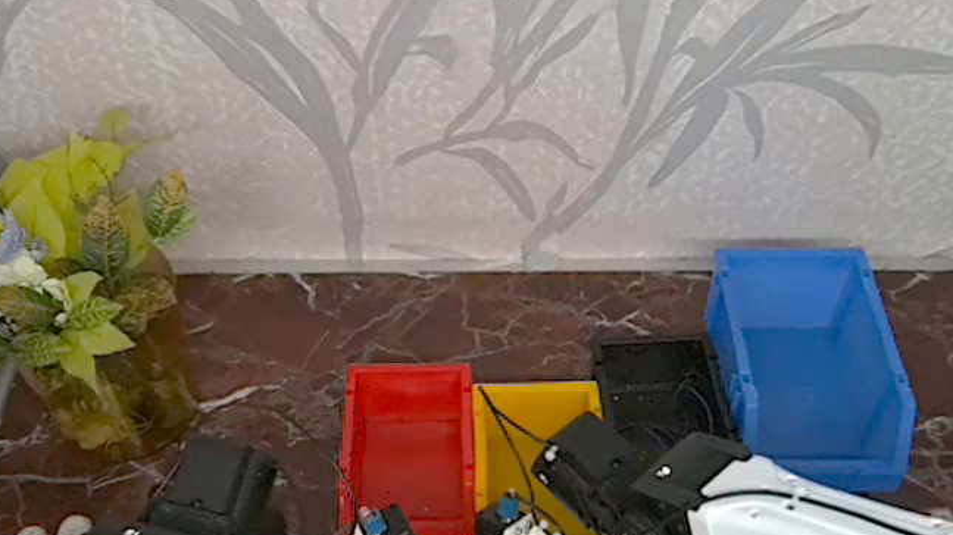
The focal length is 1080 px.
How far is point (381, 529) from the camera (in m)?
0.732
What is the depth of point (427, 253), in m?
1.264
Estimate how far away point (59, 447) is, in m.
1.080
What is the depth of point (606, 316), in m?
1.189
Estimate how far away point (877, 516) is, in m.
0.579
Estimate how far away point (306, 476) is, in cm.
106.0
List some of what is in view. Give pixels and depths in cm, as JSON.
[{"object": "artificial plant in vase", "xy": [49, 268], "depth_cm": 91.4}]
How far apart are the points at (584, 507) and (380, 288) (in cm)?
53.7
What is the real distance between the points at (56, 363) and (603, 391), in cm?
48.3
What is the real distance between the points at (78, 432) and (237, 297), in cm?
24.3
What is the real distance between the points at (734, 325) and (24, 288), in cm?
63.2
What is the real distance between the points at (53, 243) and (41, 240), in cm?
1.0
